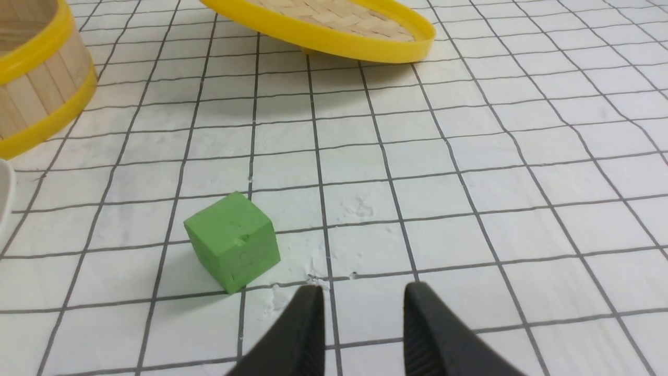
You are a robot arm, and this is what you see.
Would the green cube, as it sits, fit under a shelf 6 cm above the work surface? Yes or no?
yes
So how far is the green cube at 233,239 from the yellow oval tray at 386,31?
31.4 cm
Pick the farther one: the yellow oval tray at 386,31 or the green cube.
the yellow oval tray
